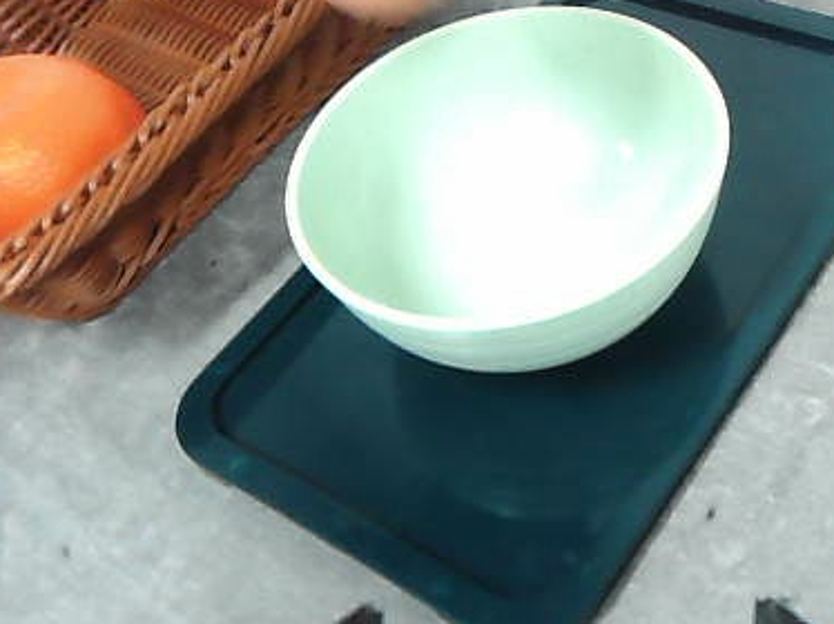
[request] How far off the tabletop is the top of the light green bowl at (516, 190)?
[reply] 0.064 m
